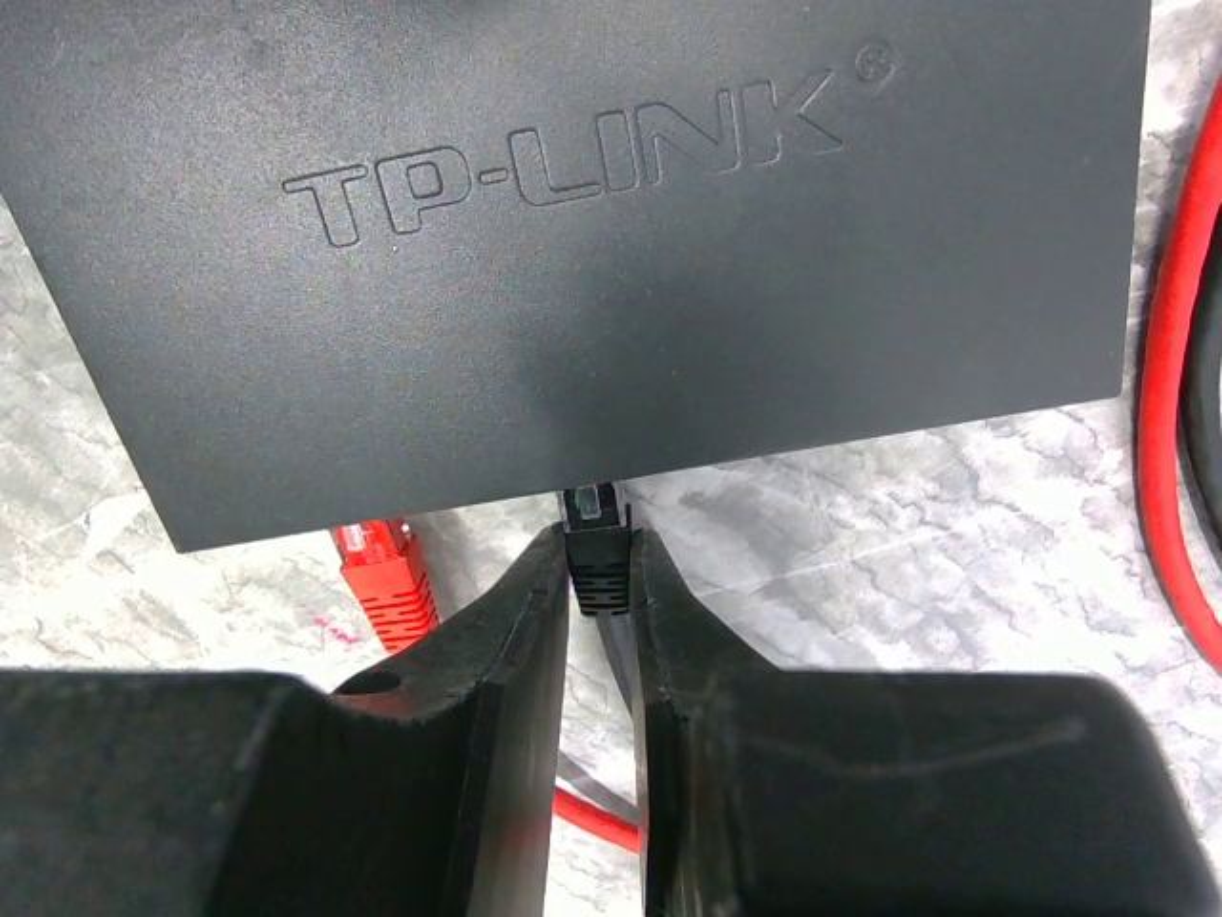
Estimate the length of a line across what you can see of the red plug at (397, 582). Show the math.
Real size ≈ 1.4 cm
Edges: (355, 593), (425, 575)
Size in pixels = √((425 − 355)² + (593 − 575)²) = 72 px
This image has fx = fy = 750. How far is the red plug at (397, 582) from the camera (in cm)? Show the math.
Depth = focal length × real size / size in pixels = 750 × 1.4 / 72 = 14.6 cm
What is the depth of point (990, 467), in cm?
14.9
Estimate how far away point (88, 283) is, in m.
0.11
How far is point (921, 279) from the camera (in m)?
0.11
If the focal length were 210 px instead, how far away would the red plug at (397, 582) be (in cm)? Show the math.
Depth = focal length × real size / size in pixels = 210 × 1.4 / 72 = 4.1 cm
